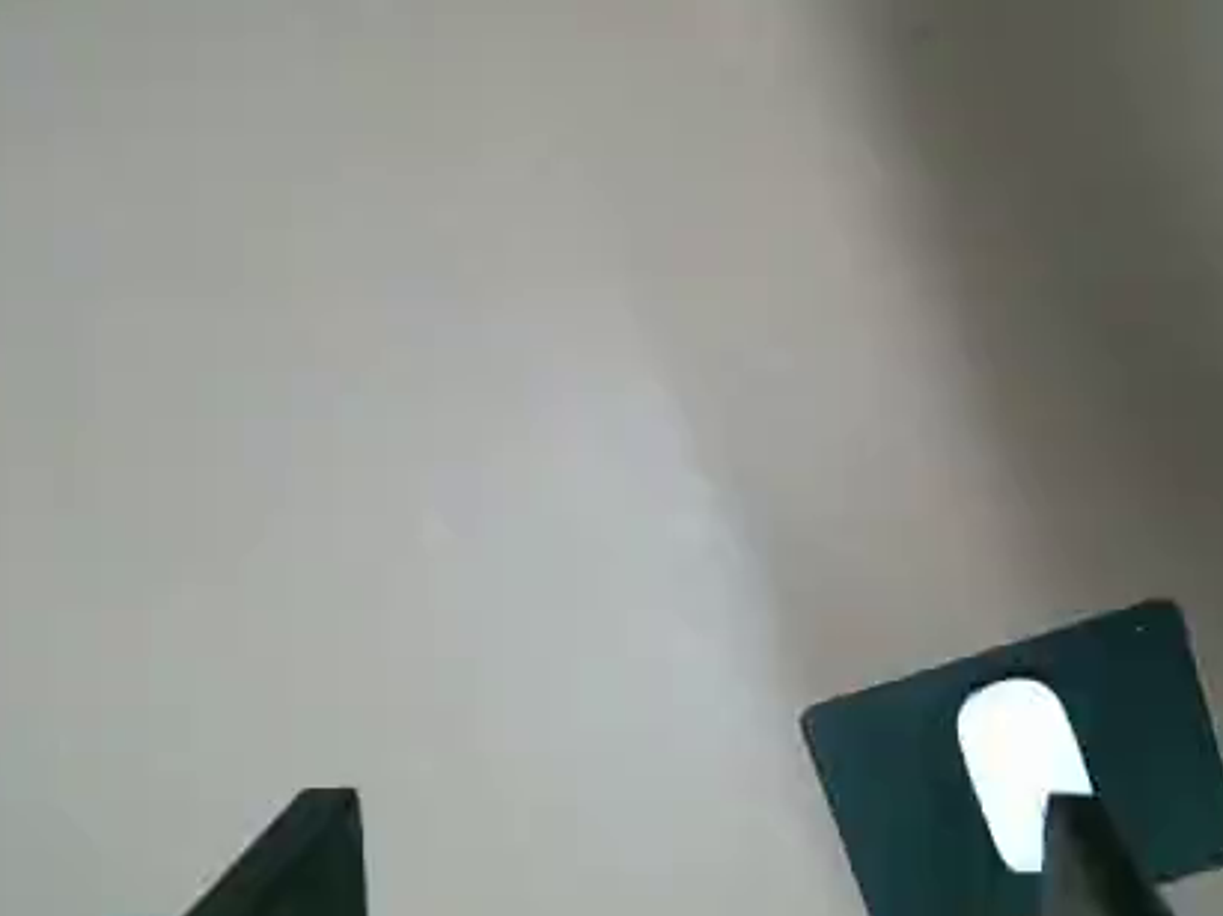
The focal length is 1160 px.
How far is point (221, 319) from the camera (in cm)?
57.7
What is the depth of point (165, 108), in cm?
55.6
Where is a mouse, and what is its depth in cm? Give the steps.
Pixel: (1022, 753)
Endpoints: (977, 791), (1082, 752)
Apparent span = √((1082 - 977)² + (791 - 752)²) = 112 px
Real span ≈ 6.0 cm
Distance = focal length × real span / apparent span = 1160 × 6.0 / 112 = 62.1 cm
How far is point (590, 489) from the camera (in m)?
0.593
